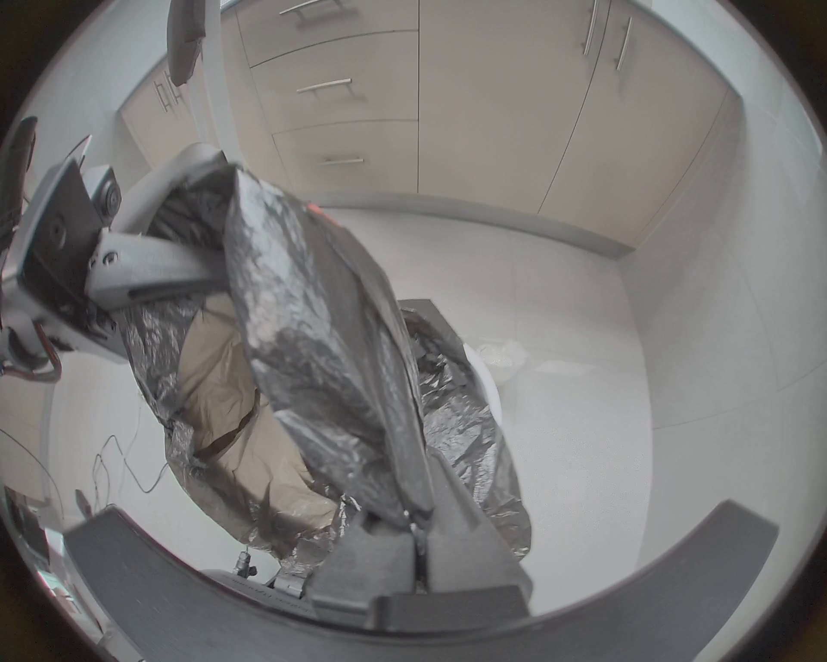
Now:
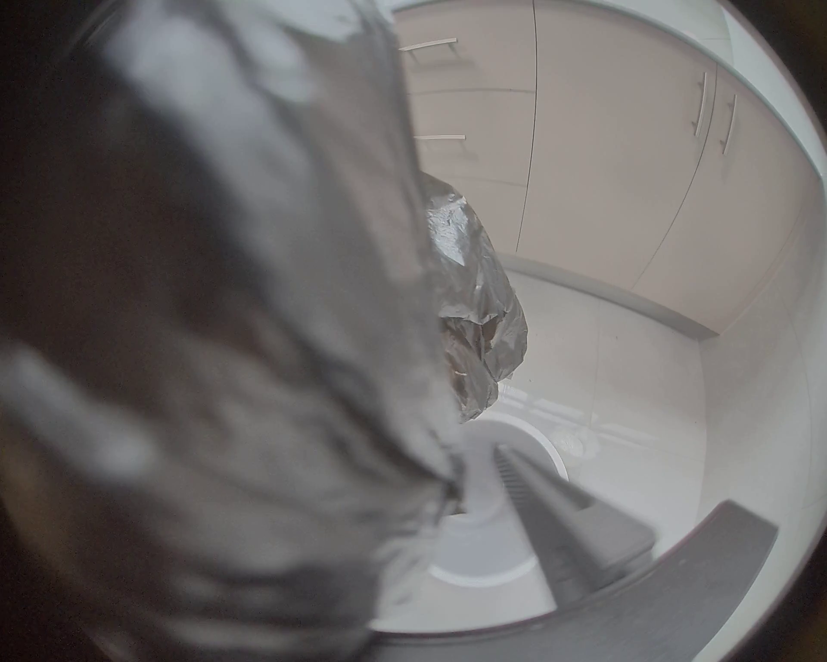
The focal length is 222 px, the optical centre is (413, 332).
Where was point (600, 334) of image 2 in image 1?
[513, 260]
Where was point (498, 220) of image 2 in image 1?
[395, 160]
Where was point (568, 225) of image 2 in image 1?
[464, 155]
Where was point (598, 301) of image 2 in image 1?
[508, 231]
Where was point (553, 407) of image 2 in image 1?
[475, 331]
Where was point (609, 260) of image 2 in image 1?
[510, 186]
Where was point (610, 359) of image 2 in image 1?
[527, 281]
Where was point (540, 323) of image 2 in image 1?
[451, 256]
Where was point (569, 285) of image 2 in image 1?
[477, 220]
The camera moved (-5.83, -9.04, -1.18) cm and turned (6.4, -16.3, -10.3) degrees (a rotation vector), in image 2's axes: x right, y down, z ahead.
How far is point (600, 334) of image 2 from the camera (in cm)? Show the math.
In image 1: (513, 260)
Lens distortion: too large to triangulate
Depth by eye ~ 56.3 cm
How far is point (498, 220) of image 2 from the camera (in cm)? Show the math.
In image 1: (395, 160)
Lens distortion: too large to triangulate
Depth by eye ~ 57.6 cm
